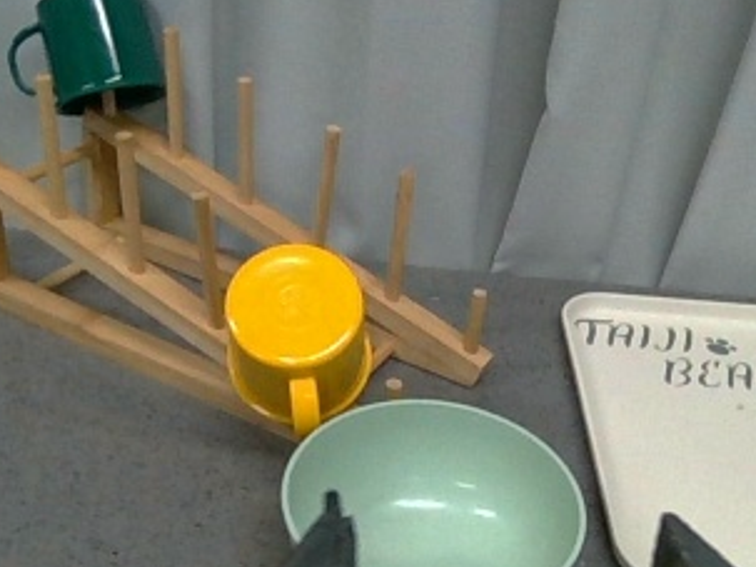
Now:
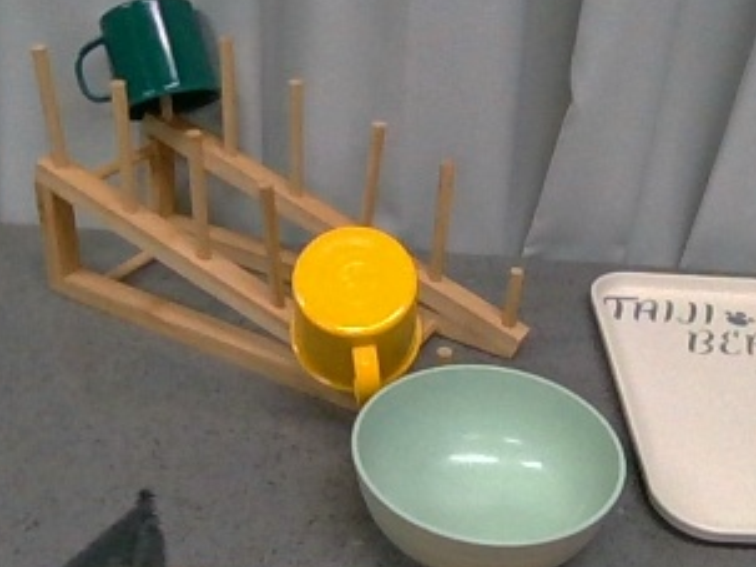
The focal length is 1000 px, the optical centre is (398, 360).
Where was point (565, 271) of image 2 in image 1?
[536, 288]
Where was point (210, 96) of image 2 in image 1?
[156, 92]
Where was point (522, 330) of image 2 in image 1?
[485, 356]
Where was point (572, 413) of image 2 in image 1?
[531, 456]
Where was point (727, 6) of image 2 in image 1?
[716, 10]
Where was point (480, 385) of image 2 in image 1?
[430, 423]
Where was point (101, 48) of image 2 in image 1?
[36, 37]
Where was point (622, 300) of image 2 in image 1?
[595, 324]
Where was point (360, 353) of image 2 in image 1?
[298, 385]
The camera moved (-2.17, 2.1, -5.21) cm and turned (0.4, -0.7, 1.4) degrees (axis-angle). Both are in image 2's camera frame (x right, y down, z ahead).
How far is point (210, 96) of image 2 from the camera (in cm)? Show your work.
Match in image 1: (156, 92)
Lens distortion: small
Corrected for the turn = (156, 92) rotated by (-0.4, 0.7, -1.4) degrees = (163, 106)
Disparity in x = 163 - 210 = -47 px
Pixels from centre = 163 - 398 = -235 px
Depth = (focal length * move right - pixels from centre * move ahead) / disparity = (1000 * (-2.17) - (-235) * (-5.21)) / (-47) = (-2170 - 1224.35) / (-47) = -3394.35 / (-47) = 72.2 cm
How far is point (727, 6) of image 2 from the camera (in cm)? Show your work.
Match in image 1: (716, 10)
Lens distortion: small
Corrected for the turn = (716, 10) rotated by (-0.4, 0.7, -1.4) degrees = (720, 9)
Disparity in x = 720 - 727 = -7 px, too small to triangulate
Depth ~ 69.7 cm
